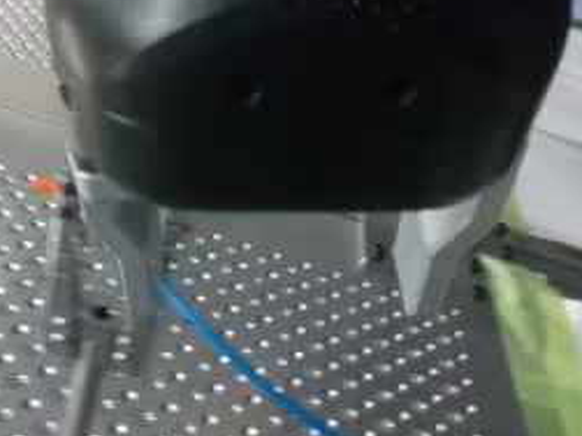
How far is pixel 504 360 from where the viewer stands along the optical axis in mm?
437

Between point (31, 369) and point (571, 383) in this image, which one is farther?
point (571, 383)

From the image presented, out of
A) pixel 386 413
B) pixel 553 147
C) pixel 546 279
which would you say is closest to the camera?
pixel 386 413

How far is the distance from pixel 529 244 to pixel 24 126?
1.259 ft

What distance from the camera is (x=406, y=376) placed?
0.398 meters

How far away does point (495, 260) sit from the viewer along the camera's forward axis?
1.706 ft

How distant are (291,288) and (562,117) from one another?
513 mm

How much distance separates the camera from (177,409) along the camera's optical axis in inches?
12.87

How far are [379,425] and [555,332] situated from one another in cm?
16.8

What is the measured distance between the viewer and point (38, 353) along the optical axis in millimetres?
331

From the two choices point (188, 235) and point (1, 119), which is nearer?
point (188, 235)

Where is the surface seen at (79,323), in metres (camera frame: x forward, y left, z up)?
(0.196, 0.060, -0.030)

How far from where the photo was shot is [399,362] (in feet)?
1.328

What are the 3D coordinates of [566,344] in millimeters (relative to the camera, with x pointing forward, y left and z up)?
(465, -176, -81)

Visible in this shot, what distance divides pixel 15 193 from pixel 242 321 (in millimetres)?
157

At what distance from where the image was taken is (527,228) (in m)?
0.576

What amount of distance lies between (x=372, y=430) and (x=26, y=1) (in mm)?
472

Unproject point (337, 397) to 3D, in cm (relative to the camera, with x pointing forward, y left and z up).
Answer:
(36.8, -2.4, -9.4)

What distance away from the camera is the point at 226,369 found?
355mm

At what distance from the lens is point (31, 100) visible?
0.493m

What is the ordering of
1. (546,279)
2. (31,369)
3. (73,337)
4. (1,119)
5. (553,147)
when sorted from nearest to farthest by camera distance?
1. (73,337)
2. (31,369)
3. (1,119)
4. (546,279)
5. (553,147)

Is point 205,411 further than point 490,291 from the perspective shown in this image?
No

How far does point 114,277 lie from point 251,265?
0.087 m
